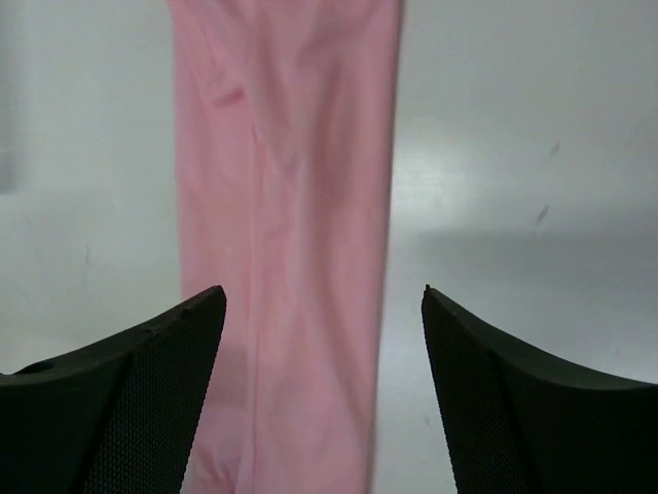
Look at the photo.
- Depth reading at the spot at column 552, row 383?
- 6.4 centimeters.
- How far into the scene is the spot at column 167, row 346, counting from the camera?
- 9.8 centimeters.
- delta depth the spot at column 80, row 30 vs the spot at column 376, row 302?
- 10.1 centimeters.
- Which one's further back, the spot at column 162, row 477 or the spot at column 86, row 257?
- The spot at column 86, row 257.
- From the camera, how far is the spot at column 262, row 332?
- 31.9 centimeters.
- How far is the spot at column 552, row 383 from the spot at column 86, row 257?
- 47.4 centimeters.
